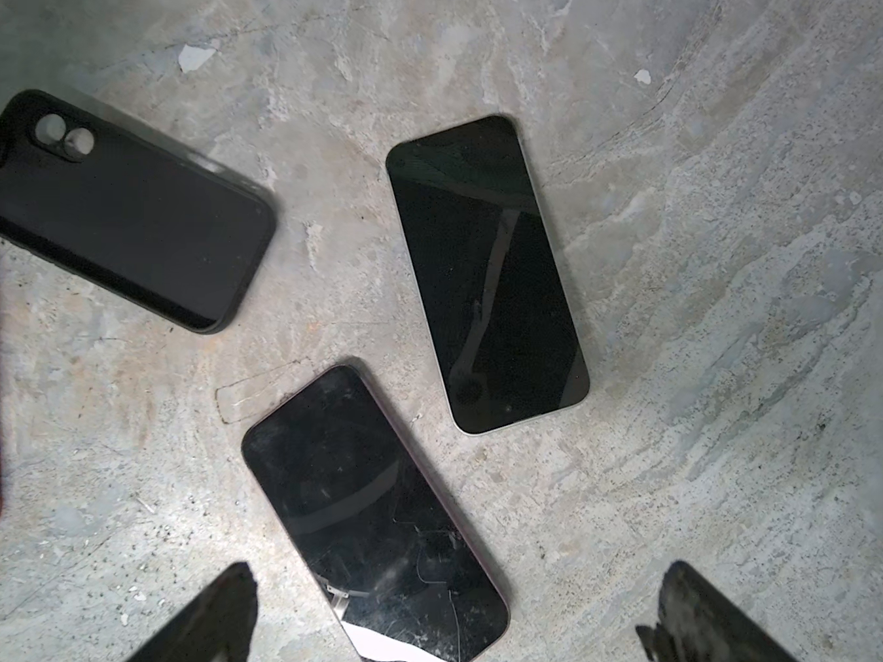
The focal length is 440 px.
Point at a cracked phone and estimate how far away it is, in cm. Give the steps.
Pixel: (373, 535)
Opposite edges: (312, 574), (438, 495)
Size in the image = √((438 − 312)² + (574 − 495)²) = 149 px
Real size ≈ 7.2 cm
Depth = focal length × real size ÷ size in the image = 440 × 7.2 ÷ 149 = 21.3 cm
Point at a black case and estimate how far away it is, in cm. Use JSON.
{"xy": [122, 210], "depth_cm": 23.9}
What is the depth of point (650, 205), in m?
0.231
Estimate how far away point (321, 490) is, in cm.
21.9
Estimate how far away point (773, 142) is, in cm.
23.0
